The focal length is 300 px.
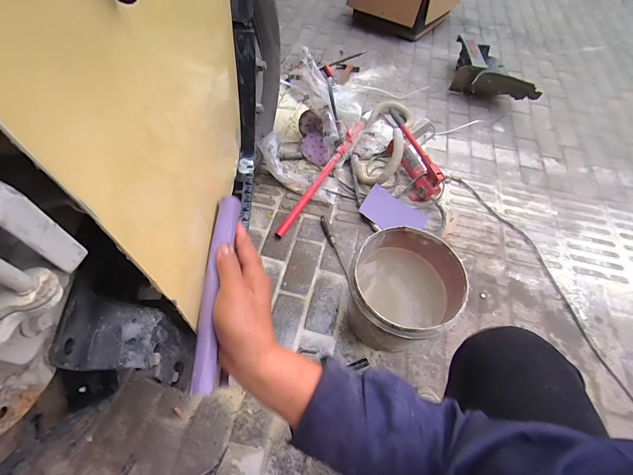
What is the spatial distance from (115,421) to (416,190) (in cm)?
113.4

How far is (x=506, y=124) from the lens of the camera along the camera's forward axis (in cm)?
149.2

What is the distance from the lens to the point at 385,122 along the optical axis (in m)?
1.42

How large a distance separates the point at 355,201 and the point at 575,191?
3.060 feet

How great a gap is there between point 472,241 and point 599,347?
0.44m

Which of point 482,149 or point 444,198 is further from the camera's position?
point 482,149

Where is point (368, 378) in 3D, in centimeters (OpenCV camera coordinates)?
(5.9, 16.0, 34.4)

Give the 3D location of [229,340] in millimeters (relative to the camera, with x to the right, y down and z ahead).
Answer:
(-89, 105, 312)

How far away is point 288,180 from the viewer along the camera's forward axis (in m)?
1.13

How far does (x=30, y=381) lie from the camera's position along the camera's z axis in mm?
201

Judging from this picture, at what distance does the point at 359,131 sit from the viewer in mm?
1266

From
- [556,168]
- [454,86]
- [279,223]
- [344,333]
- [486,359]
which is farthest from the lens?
[454,86]

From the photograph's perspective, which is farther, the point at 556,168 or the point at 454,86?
the point at 454,86

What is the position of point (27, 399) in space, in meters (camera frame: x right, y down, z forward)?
(-0.187, 0.105, 0.198)

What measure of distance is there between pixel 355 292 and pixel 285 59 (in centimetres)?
156.9

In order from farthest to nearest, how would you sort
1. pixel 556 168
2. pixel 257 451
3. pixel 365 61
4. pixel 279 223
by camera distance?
pixel 365 61 > pixel 556 168 > pixel 279 223 > pixel 257 451

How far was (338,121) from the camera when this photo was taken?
1148 mm

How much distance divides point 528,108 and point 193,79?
166.8 centimetres

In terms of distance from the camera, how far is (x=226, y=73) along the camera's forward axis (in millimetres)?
484

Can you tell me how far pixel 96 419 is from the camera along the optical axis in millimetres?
729

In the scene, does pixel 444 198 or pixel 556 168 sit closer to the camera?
pixel 444 198

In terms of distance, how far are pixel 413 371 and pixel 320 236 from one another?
500 mm

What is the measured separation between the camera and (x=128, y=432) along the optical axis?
2.407ft
